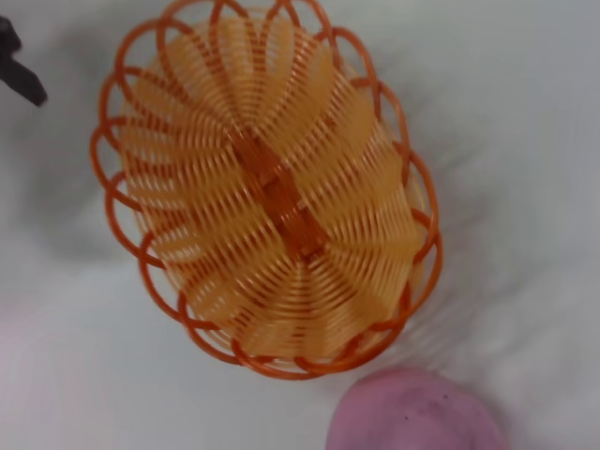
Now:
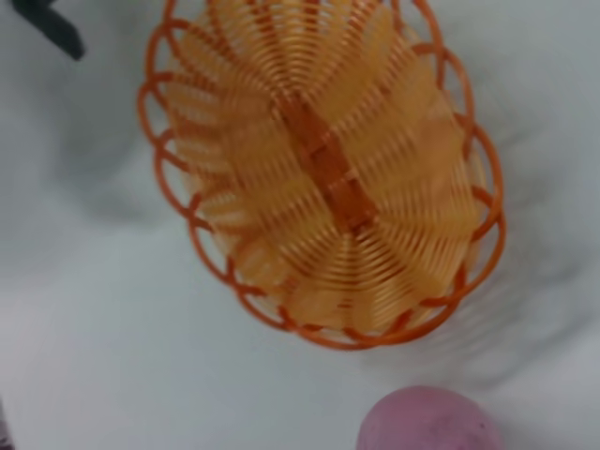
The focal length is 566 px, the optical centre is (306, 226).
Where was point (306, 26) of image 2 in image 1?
[254, 66]
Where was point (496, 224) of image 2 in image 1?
[434, 245]
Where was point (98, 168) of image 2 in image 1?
[64, 210]
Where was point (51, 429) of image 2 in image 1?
out of view
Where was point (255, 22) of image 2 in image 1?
[206, 64]
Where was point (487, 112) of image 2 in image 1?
[424, 141]
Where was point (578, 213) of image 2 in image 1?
[511, 231]
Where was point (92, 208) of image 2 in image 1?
[58, 249]
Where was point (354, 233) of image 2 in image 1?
[307, 262]
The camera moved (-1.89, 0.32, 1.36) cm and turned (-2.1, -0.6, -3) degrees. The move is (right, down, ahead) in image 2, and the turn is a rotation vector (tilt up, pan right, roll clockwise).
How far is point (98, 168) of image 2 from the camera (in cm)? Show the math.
Same point in image 1: (64, 210)
Lens distortion: small
Without the rotation = (64, 210) rotated by (2.1, 0.6, 3) degrees = (72, 177)
Disparity in x = 72 − 98 = -26 px
Pixels from centre = 72 − 306 = -234 px
Depth = (focal length × move right − pixels from centre × move ahead) ÷ disparity = (566 × (-1.89) − (-234) × 1.36) ÷ (-26) = (-1069.74 − (-318.24)) ÷ (-26) = -751.5 ÷ (-26) = 28.9 cm
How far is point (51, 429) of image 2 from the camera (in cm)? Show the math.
Same point in image 1: out of view, so can't triangulate
Estimated depth ≈ 26.1 cm
